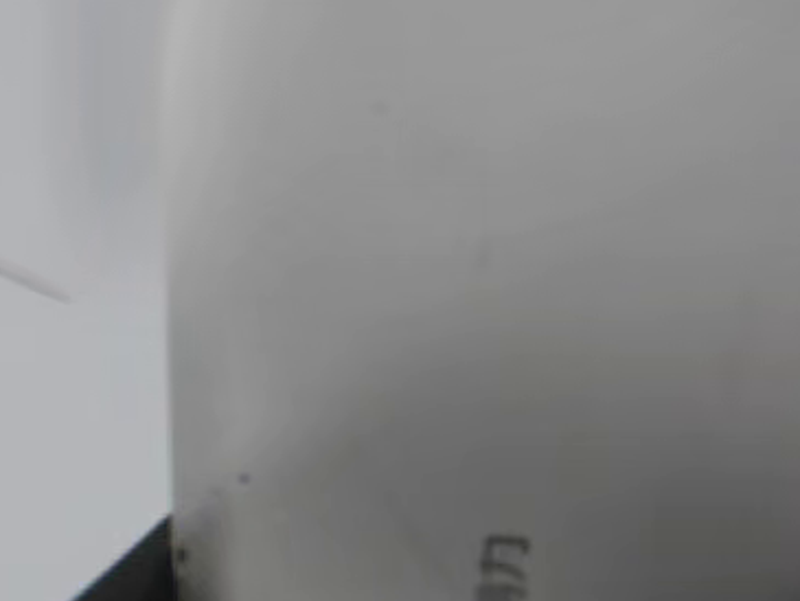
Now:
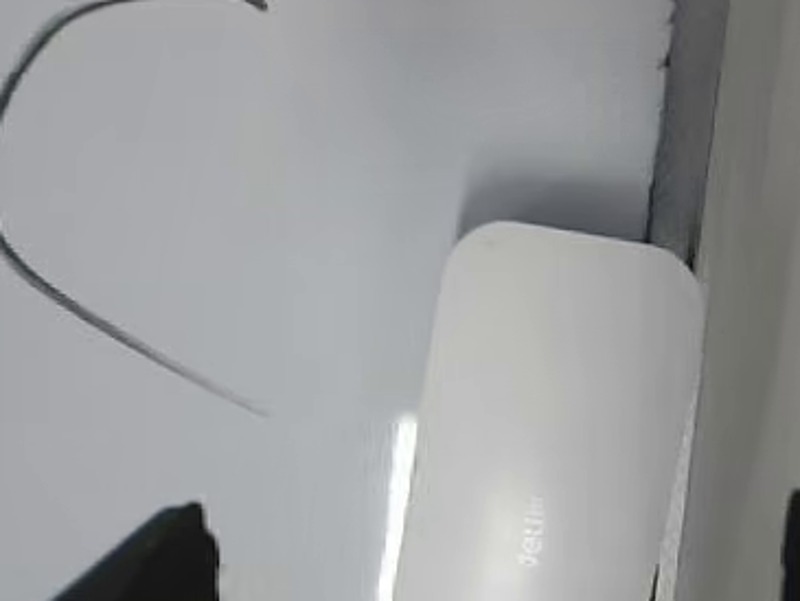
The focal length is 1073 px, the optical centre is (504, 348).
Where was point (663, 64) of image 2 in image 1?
out of view
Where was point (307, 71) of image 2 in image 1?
out of view
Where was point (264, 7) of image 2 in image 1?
out of view
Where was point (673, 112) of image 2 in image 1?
out of view
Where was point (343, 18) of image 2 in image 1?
out of view
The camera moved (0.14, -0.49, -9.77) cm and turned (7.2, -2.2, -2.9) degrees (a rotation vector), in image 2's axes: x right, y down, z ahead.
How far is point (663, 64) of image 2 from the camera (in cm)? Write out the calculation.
In image 1: out of view, so can't triangulate
Depth by eye ≈ 26.6 cm
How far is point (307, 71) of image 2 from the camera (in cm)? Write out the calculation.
In image 1: out of view, so can't triangulate
Depth by eye ≈ 27.0 cm
